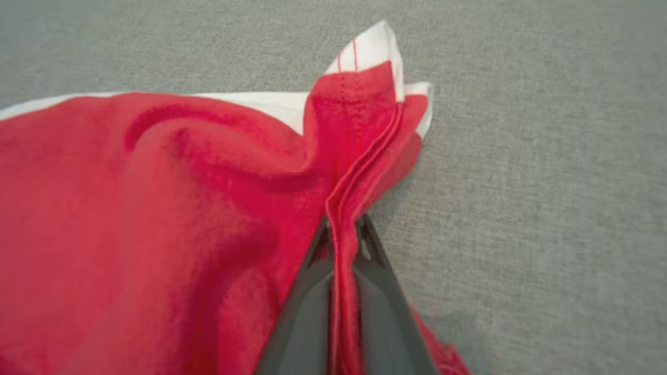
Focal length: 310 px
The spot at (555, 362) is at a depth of 9 centimeters.
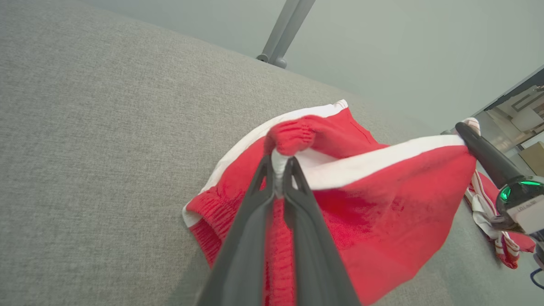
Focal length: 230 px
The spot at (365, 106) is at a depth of 42 centimeters.
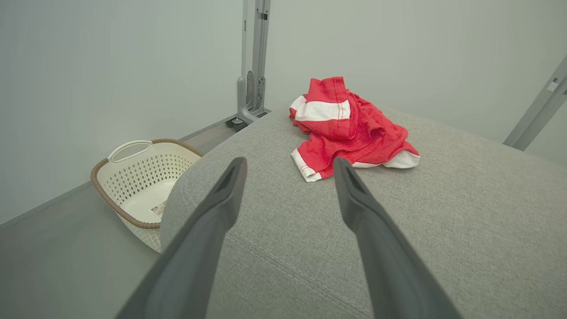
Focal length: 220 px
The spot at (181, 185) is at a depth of 25 centimeters.
